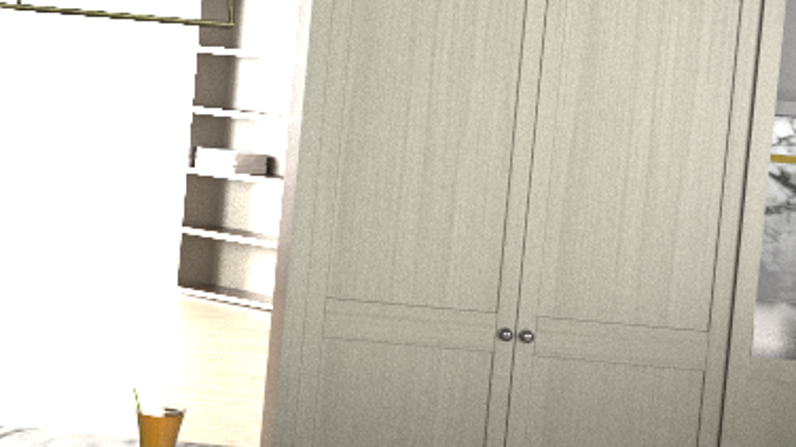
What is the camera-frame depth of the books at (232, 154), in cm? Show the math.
Edges: (197, 159), (268, 155)
Actual span parallel to the image plane ≈ 35.3 cm
Apparent span = sqrt((268 - 197)^2 + (159 - 155)^2) = 71 px
Focal length ≈ 1880 px
Distance from the camera = focal length * actual span / apparent span = 1880 * 35.3 / 71 = 934.7 cm
